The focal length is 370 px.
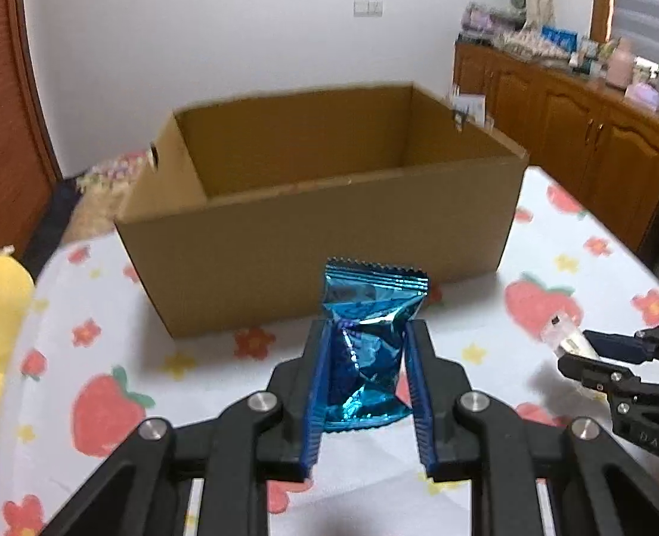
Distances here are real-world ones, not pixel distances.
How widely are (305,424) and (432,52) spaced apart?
2.374 meters

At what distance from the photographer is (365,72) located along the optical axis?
6.344 ft

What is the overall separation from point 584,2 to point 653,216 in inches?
48.97

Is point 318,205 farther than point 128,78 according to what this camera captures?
No

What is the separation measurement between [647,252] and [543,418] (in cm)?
142.8

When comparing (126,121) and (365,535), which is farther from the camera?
(126,121)

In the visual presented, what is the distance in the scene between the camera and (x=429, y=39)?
6.095ft

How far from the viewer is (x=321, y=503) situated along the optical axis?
0.634 feet

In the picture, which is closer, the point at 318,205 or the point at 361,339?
the point at 361,339

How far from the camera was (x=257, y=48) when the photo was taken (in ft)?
5.566

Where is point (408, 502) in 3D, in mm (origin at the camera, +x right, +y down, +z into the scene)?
(44, 146, 189)

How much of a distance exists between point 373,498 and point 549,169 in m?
1.752

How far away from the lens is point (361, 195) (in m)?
0.231

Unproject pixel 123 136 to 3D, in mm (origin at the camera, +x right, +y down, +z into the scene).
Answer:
(-1222, -723, 1790)

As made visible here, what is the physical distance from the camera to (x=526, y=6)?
1.437 m

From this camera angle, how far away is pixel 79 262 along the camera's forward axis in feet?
1.224

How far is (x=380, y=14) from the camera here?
67.04 inches
